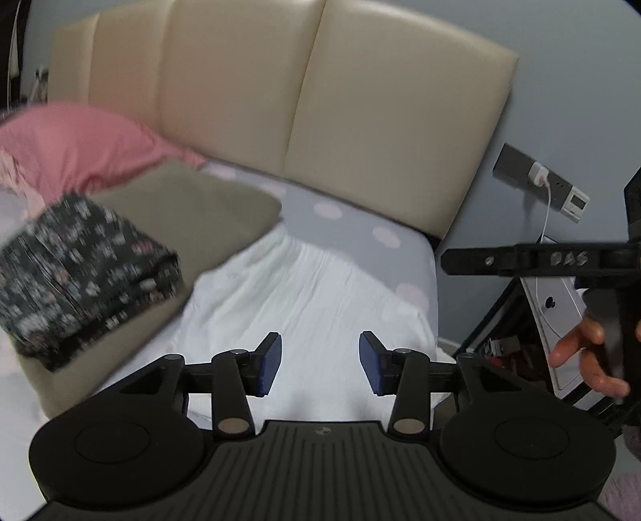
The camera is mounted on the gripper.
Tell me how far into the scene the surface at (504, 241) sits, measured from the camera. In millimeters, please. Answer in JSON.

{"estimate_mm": 772}

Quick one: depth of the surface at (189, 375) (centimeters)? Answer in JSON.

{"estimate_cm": 8.9}

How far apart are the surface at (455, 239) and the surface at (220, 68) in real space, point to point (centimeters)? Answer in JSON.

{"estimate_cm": 82.0}

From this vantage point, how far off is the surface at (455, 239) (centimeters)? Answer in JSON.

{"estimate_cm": 82.0}

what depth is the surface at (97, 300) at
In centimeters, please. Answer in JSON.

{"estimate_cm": 26.6}

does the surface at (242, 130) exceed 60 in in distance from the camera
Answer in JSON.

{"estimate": false}

